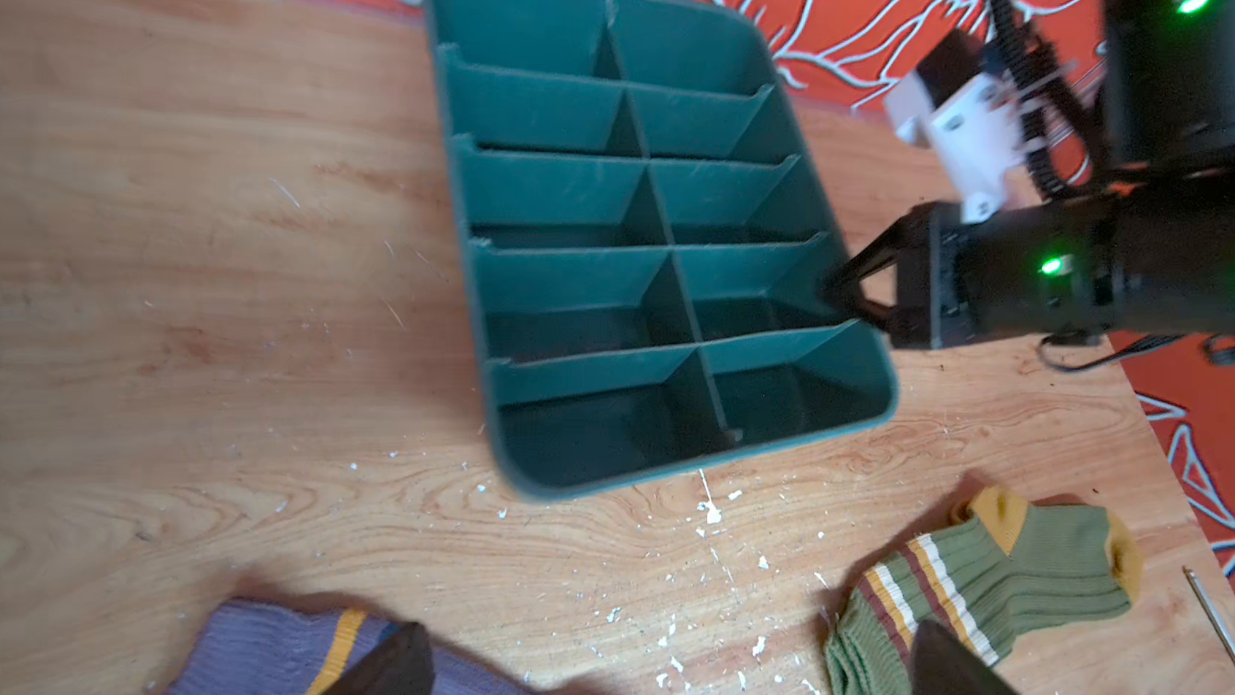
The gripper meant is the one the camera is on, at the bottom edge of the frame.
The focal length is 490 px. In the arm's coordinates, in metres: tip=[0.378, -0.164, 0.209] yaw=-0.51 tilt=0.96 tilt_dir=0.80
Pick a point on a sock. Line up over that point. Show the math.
Sock: pixel (1028, 566)
Spot straight below the gripper: (531, 630)
Offset right in the picture ≈ 0.370 m
Offset up in the picture ≈ 0.037 m
Picture right, in the arm's axes = (cos(yaw), sin(yaw)) = (cos(-0.51), sin(-0.51)) = (0.873, -0.488)
Picture up, in the arm's axes = (-sin(yaw), cos(yaw)) = (0.488, 0.873)
Move = offset right × picture right + offset up × picture up = 0.370 × (0.873, -0.488) + 0.037 × (0.488, 0.873) = (0.341, -0.148) m
New position = tip + move = (0.378, -0.164) + (0.341, -0.148) = (0.719, -0.312) m
Distance to move = √(0.341² + (-0.148)²) = 0.372 m
Already lined up (within 0.02 m)? 0.372 ≥ 0.02, so no
